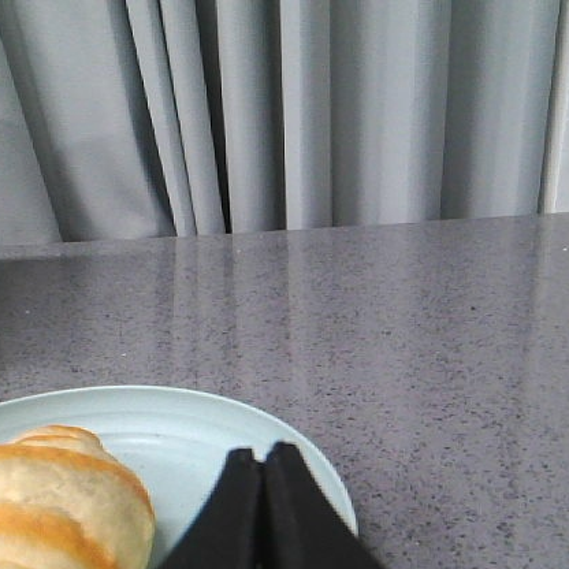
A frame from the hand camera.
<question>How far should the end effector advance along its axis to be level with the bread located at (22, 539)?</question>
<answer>2.7 inches</answer>
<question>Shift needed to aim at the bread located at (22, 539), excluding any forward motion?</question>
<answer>left 3.0 inches and down 2.5 inches</answer>
